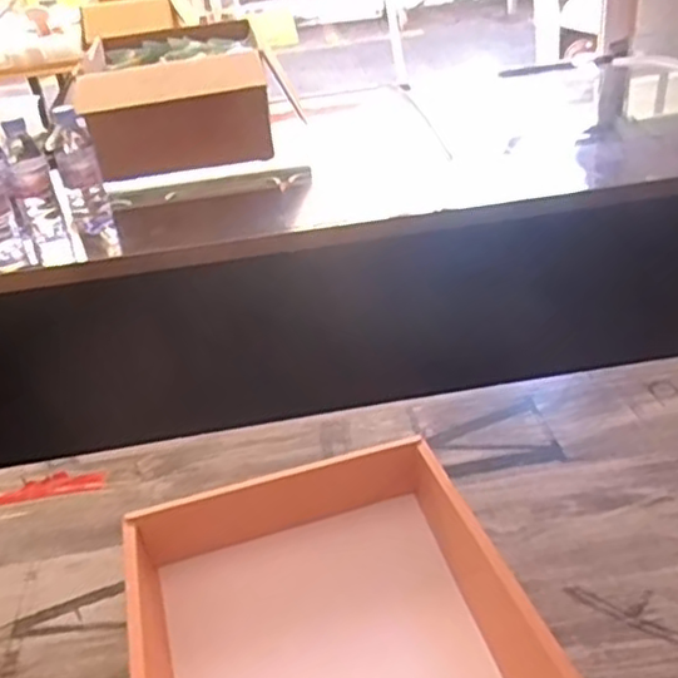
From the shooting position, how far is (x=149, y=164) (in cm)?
138.5

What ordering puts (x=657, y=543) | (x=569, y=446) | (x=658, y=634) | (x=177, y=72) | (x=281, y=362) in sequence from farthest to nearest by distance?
(x=281, y=362) > (x=177, y=72) > (x=569, y=446) > (x=657, y=543) > (x=658, y=634)

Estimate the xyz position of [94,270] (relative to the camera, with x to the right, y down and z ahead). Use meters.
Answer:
(-0.367, -0.104, 1.180)

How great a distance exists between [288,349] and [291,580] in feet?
2.344

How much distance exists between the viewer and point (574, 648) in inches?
23.59

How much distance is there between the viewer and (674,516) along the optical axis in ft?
2.287

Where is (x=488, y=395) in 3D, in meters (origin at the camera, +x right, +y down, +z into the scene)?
(0.169, 0.064, 0.888)

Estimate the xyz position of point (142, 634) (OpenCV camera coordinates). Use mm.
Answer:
(-147, 220, 589)

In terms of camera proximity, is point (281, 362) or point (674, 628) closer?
point (674, 628)

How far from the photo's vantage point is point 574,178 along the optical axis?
2553mm

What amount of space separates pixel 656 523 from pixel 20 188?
0.957m

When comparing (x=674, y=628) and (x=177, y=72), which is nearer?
(x=674, y=628)

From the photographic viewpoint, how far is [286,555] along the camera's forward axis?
0.738 meters

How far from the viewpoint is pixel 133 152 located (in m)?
1.366

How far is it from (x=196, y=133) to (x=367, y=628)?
0.933 metres

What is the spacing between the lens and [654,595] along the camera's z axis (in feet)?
2.067

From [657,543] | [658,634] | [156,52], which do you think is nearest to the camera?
[658,634]

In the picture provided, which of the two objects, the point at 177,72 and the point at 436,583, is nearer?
the point at 436,583

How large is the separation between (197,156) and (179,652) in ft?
3.017

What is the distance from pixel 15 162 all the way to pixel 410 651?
86.7 cm

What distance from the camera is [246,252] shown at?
119.9 centimetres

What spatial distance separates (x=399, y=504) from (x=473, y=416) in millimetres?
160

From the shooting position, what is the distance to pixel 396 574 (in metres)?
0.731
